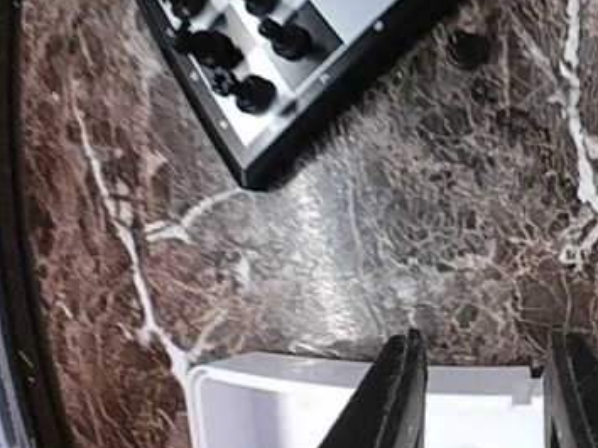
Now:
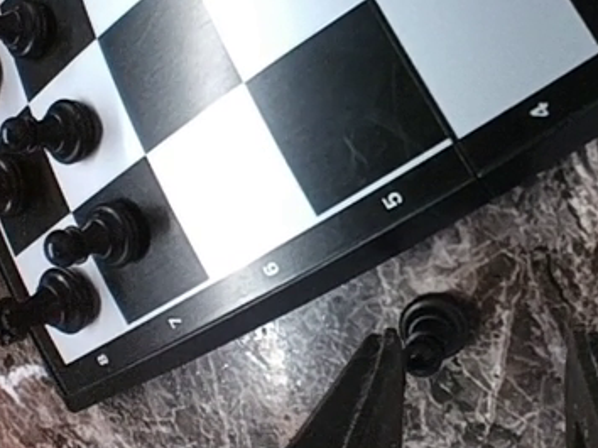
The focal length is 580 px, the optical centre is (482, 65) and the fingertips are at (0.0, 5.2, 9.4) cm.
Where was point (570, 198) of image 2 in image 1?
out of view
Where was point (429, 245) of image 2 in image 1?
[458, 11]
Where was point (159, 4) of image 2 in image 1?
out of view
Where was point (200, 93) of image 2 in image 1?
out of view
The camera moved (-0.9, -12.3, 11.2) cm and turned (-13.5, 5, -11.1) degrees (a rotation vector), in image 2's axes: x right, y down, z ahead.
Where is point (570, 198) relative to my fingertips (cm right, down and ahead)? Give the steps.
In image 1: out of view, so can't triangulate
Depth by eye: about 12.2 cm
Right of the camera = (x - centre x) * depth / focal length = (570 - 482) * 12.2 / 580 = 1.9 cm
Down from the camera = (y - centre y) * depth / focal length = (198 - 65) * 12.2 / 580 = 2.8 cm
Offset = (right, down, depth) - fingertips = (1.9, 2.8, 12.2) - (0.0, 5.2, 9.4) = (1.9, -2.4, 2.8) cm
Would the fingertips close on that exact spot? no
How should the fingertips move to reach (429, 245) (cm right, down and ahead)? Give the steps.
In image 1: (458, 11)
Lens distortion: small
With the camera's turn undone = (458, 11) rotated by (13.5, -5, 11.1) degrees = (430, -142)
Shift in y = -142 - 245 = -387 px
Pixels from centre = -142 - 65 = -207 px
Depth = (focal length * move down - pixels from centre * move ahead) / shift = (580 * (-12.3) - (-207) * 11.2) / (-387) = (-7134 - (-2318.4)) / (-387) = -4815.6 / (-387) = 12.4 cm
Right of the camera: about -1.2 cm
Down from the camera: about 4.0 cm
Offset = (right, down, depth) - fingertips = (-1.2, 4.0, 12.4) - (0.0, 5.2, 9.4) = (-1.2, -1.2, 3.0) cm
Would the fingertips close on that exact spot? no
